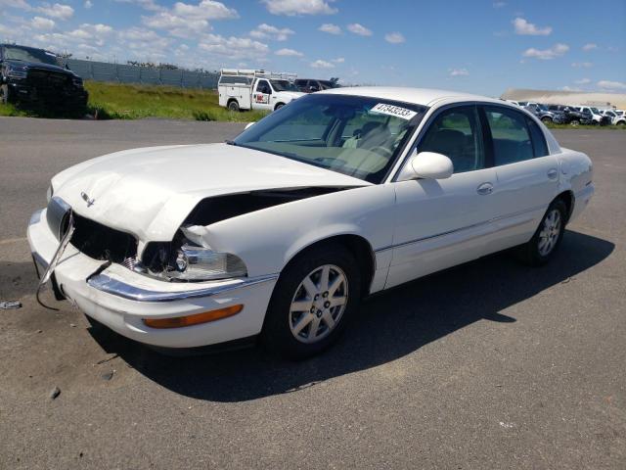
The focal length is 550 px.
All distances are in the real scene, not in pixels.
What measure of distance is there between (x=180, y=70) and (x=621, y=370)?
64479 millimetres

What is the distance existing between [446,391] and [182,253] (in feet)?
5.47

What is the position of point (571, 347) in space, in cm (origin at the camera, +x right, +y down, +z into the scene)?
(179, 77, 382)

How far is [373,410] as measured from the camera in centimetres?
290

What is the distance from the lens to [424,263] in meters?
3.87

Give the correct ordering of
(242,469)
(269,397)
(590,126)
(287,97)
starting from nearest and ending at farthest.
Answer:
(242,469)
(269,397)
(287,97)
(590,126)

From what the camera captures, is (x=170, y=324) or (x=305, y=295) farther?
(x=305, y=295)

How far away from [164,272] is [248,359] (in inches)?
33.8

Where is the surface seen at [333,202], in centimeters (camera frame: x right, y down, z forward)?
(12, -19, 320)

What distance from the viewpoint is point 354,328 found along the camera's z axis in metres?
3.83

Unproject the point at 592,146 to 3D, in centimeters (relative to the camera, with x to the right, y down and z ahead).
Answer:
(1108, -351, 2197)

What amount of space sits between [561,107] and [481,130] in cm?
5075

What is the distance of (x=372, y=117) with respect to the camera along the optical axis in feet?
13.3

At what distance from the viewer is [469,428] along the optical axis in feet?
9.30

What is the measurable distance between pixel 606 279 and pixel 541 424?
2.92m

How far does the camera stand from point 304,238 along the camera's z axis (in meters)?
3.01

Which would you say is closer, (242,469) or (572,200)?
(242,469)

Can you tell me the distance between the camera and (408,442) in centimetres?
268

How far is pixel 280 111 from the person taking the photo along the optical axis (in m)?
4.79

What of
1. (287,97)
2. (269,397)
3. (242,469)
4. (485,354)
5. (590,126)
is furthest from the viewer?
(590,126)

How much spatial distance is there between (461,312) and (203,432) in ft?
7.65

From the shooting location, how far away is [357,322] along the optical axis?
393 cm

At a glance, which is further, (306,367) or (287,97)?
(287,97)
